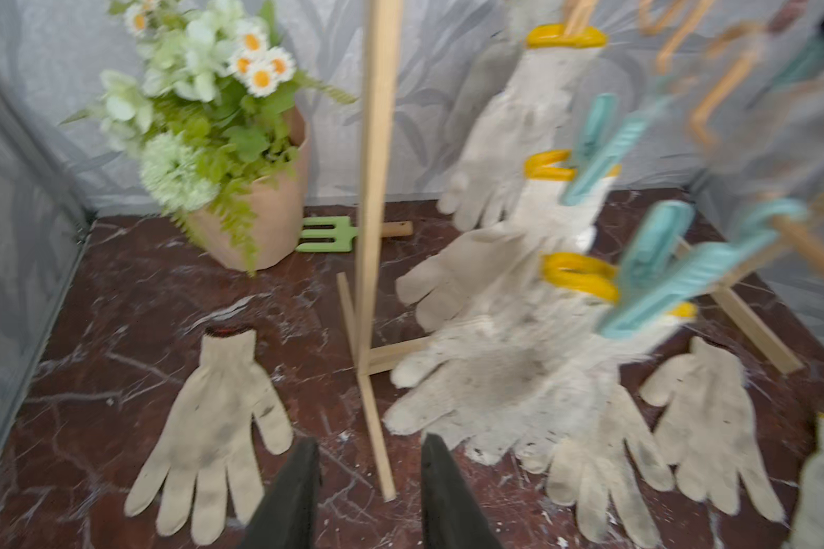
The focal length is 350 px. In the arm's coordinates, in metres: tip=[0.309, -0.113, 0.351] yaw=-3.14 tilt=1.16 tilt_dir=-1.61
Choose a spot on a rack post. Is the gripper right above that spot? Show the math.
Rack post: at (371, 158)
Spot straight below the gripper: (336, 536)
Error right in the image ≈ 0.004 m
Error up in the image ≈ 0.149 m
Image right, in the arm's axes = (cos(yaw), sin(yaw)) = (cos(-3.14), sin(-3.14)) = (-1.000, -0.002)
Image up, in the arm's axes = (-sin(yaw), cos(yaw)) = (0.002, -1.000)
Move = error right · image right + error up · image up = 0.004 · (-1.000, -0.002) + 0.149 · (0.002, -1.000) = (-0.004, -0.149) m
Goal = tip + move = (0.309, -0.113) + (-0.004, -0.149) = (0.305, -0.262) m
Length of the move = √((-0.004)² + (-0.149)²) = 0.149 m
Lined up (within 0.02 m)? 0.149 ≥ 0.02, so no
